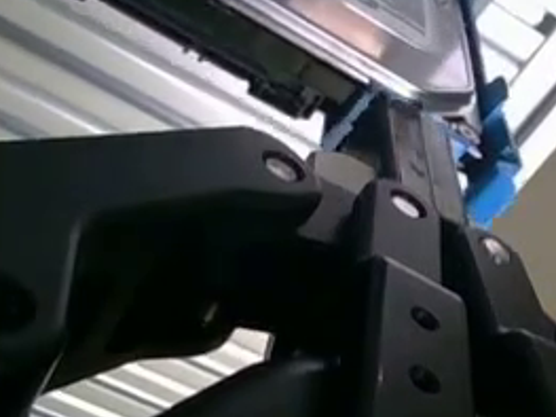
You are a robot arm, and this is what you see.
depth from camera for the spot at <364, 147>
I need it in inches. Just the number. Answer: 6.1
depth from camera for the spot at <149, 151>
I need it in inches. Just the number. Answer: 4.1
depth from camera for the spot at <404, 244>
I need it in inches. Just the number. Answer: 4.3
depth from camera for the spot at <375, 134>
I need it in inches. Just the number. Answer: 6.1
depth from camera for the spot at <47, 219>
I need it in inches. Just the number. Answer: 3.4
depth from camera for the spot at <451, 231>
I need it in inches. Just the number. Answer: 5.0
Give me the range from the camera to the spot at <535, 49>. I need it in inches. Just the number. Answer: 13.3
